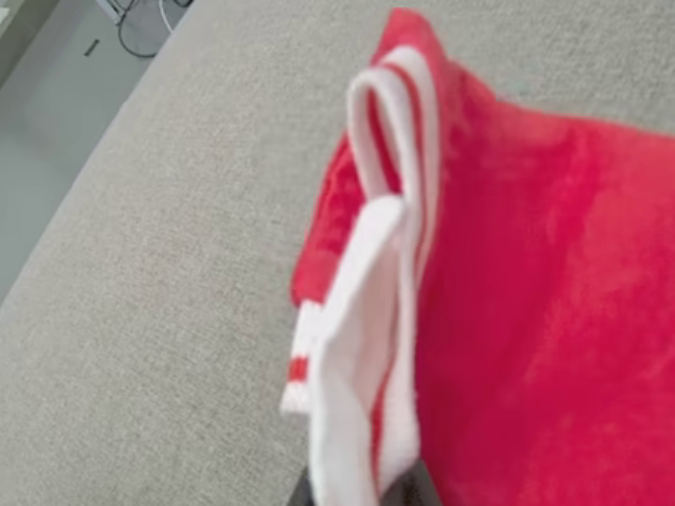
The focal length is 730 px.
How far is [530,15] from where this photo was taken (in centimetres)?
26.9

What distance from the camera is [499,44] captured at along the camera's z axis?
0.271 m

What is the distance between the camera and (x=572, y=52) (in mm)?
241

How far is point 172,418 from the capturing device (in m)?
0.275

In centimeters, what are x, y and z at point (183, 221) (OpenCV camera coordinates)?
(-7.6, -1.4, 36.4)

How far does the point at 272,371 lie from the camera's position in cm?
24.6

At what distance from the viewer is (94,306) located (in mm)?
382

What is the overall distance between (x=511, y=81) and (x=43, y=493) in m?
0.259

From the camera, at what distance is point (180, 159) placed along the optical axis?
414 mm

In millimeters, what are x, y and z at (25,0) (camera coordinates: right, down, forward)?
(-855, -675, 2171)

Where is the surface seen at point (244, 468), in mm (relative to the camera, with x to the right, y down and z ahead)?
(-31, 70, 230)

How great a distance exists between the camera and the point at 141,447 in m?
0.281

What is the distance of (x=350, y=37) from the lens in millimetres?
354
